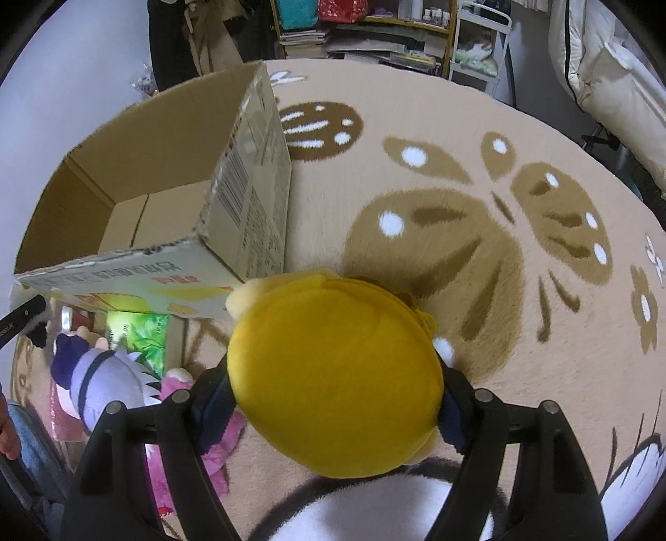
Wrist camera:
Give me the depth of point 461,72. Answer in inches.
25.4 inches
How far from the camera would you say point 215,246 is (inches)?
3.2 inches
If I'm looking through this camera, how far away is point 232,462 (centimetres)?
13.6 centimetres
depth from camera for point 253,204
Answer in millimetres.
119 millimetres
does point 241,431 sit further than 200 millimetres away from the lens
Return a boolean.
False
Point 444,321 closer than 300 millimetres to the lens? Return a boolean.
True
